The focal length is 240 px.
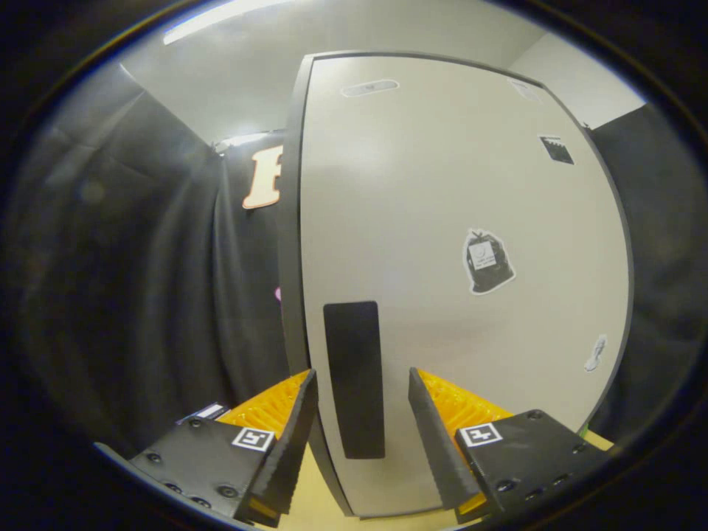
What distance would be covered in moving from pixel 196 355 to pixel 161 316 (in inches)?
8.44

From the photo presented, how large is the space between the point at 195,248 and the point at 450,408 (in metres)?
0.906

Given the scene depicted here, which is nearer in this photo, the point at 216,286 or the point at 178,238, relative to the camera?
the point at 178,238

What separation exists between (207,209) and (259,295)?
1.483ft

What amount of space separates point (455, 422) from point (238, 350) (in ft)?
2.897

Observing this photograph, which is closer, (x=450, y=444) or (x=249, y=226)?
(x=450, y=444)

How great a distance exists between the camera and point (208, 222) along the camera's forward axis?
0.811 m

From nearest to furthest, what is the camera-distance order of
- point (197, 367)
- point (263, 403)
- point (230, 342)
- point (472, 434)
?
point (472, 434) → point (263, 403) → point (197, 367) → point (230, 342)

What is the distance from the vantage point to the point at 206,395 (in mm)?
609

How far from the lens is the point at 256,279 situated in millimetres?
780

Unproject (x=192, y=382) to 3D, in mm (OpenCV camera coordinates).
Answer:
(-551, 436, 580)

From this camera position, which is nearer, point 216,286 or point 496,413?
point 496,413

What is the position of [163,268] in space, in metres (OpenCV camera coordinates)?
(-0.585, 0.003, 0.571)

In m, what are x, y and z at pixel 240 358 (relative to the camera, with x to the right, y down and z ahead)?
(-0.426, 0.385, 0.762)

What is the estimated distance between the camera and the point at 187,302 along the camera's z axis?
671 millimetres

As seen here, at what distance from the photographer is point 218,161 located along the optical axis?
856 mm

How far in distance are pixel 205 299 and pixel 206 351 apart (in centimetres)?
21.7

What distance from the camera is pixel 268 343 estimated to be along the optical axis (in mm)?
754

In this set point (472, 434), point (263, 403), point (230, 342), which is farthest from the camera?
point (230, 342)

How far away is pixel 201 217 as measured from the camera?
77.2 centimetres

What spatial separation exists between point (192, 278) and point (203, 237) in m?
0.183

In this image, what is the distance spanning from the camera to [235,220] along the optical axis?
0.812 meters

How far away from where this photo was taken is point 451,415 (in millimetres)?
78
